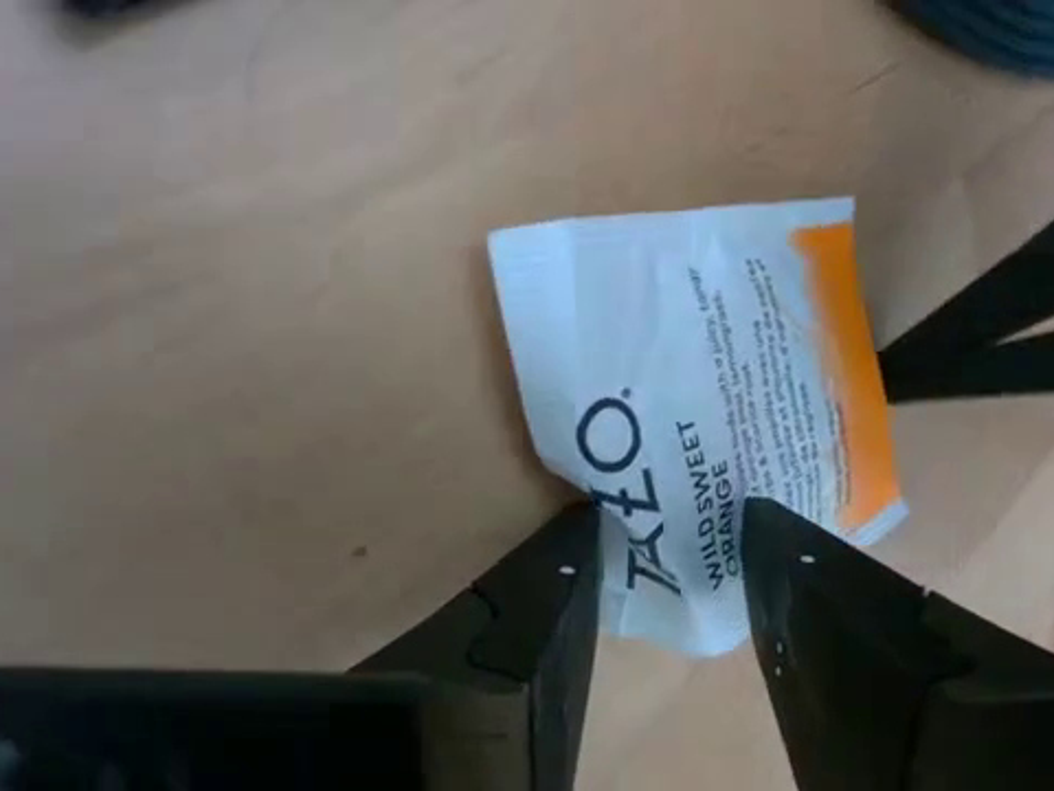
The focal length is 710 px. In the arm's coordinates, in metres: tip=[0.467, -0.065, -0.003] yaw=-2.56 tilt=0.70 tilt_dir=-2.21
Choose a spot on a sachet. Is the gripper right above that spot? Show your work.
Sachet: pixel (708, 418)
Spot straight below the gripper: (647, 526)
Gap right in the picture ≈ -0.001 m
Gap up in the picture ≈ 0.019 m
Picture right, in the arm's axes = (cos(yaw), sin(yaw)) = (cos(-2.56), sin(-2.56)) = (-0.836, -0.549)
Picture up, in the arm's axes = (-sin(yaw), cos(yaw)) = (0.549, -0.836)
Move = gap right × picture right + gap up × picture up = -0.001 × (-0.836, -0.549) + 0.019 × (0.549, -0.836) = (0.011, -0.015) m
Target = tip + move = (0.467, -0.065) + (0.011, -0.015) = (0.478, -0.080) m
Length of the move = √(0.011² + (-0.015)²) = 0.019 m
Lined up (within 0.02 m)? 0.019 < 0.02, so yes
